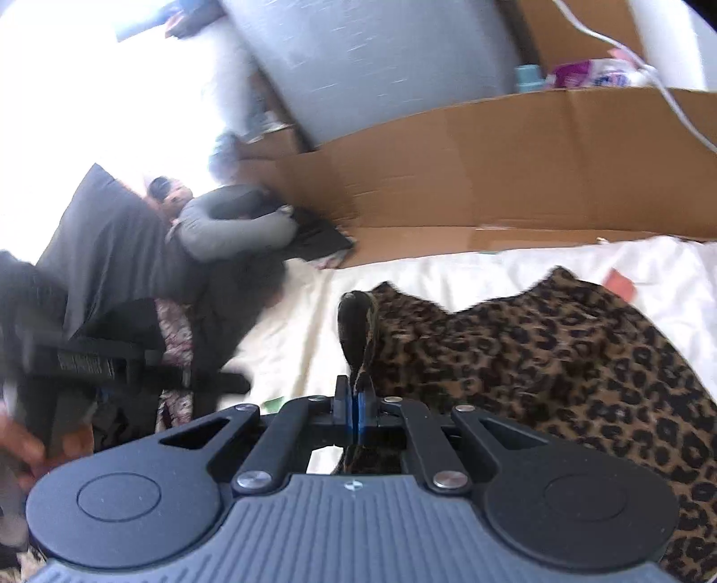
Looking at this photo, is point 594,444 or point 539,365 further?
point 539,365

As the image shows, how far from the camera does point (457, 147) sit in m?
0.483

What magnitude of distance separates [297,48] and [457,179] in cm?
41.1

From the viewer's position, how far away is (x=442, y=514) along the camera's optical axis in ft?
0.153

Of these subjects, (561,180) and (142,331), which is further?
(142,331)

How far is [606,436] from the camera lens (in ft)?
0.680

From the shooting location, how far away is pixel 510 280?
0.412 m

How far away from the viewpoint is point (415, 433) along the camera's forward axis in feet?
0.247

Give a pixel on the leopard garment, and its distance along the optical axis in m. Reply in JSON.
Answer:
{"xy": [560, 359], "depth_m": 0.262}

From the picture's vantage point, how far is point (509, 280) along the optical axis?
0.413 metres

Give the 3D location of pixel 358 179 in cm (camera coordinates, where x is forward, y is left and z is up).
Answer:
(67.7, -0.9, 26.6)

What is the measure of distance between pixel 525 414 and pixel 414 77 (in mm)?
526

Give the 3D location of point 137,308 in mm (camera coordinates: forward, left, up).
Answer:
(586, 450, -9)

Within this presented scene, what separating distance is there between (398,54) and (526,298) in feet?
1.452

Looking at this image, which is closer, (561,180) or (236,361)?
(561,180)

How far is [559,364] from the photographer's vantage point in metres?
0.259

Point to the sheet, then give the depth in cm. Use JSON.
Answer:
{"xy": [448, 278], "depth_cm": 47.1}

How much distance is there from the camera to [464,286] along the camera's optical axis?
0.445 m

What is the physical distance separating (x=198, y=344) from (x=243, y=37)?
683 millimetres
